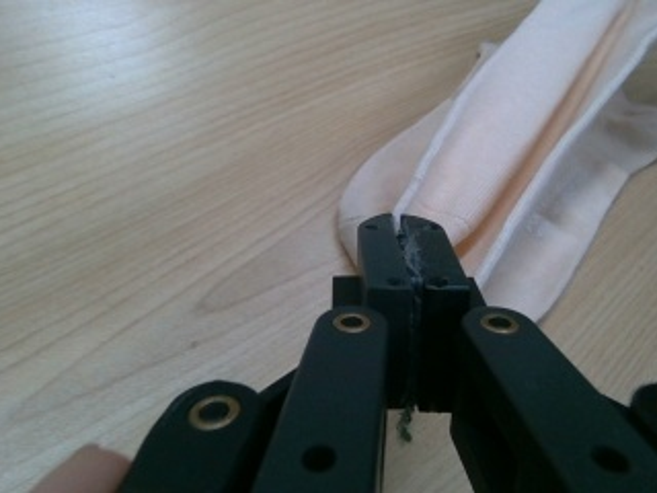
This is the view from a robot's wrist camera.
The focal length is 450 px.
Tell me how far it is between the cloth seen at <522, 167> and the point at <128, 391>. A rough figure will do.

Around 139 millimetres.

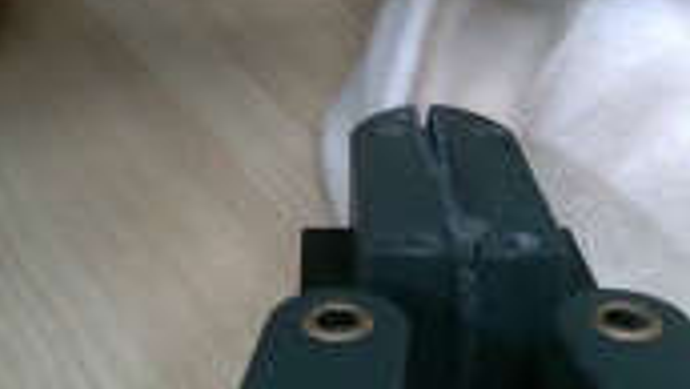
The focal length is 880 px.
Tell me how far it is between the point at <158, 190> and the point at <62, 214>. A rough figure will do.

Around 16 millimetres.

